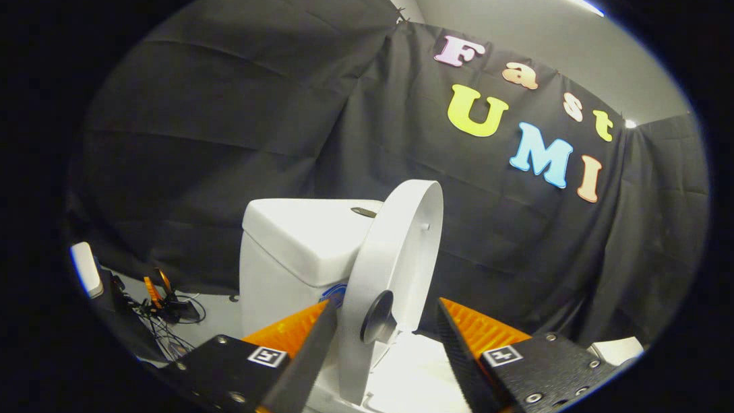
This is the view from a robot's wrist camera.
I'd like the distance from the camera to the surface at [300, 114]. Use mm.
873 millimetres
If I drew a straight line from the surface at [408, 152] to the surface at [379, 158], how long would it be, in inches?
5.7 inches
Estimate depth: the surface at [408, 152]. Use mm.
1026 millimetres
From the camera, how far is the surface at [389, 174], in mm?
1045 millimetres
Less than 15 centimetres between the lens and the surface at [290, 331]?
Yes
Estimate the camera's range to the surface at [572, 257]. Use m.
0.797 metres
